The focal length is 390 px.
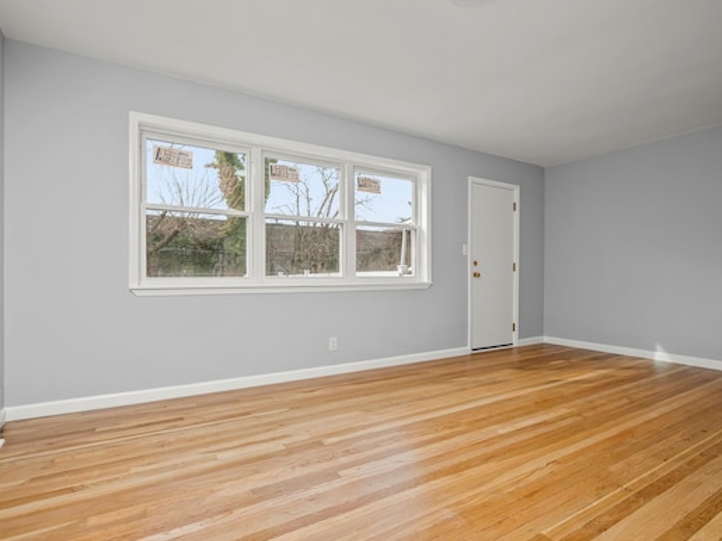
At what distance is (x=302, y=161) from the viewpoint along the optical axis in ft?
12.1

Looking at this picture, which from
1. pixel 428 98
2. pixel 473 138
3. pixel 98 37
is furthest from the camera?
pixel 473 138

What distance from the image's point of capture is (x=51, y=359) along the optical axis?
8.22 ft

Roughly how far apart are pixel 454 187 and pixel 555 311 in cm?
246

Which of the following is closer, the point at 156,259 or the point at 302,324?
the point at 156,259

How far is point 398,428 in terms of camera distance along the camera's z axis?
2.52 metres

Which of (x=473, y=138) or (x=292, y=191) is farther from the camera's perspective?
(x=473, y=138)

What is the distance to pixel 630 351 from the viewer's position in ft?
16.4

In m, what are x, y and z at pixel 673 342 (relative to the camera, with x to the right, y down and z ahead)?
(3.49, 0.81, 4.65)

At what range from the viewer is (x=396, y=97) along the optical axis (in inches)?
137

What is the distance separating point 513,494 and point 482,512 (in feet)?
0.77

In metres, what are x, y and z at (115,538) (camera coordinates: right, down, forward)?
(-0.92, 1.00, 1.37)

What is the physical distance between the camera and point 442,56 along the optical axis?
2.86 m

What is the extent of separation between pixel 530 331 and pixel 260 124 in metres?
4.56

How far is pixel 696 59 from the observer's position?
2.98 meters

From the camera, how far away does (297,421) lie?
2581 millimetres

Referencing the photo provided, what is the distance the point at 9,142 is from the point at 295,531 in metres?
2.91

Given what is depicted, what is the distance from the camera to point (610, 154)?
5208 millimetres

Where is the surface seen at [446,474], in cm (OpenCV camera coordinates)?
(42, 101, 196)

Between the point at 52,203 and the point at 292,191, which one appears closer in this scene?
the point at 52,203

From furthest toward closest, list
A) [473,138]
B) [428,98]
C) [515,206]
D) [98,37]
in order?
[515,206] → [473,138] → [428,98] → [98,37]

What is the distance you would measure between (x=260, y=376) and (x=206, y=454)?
4.18 feet

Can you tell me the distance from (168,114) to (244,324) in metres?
1.78
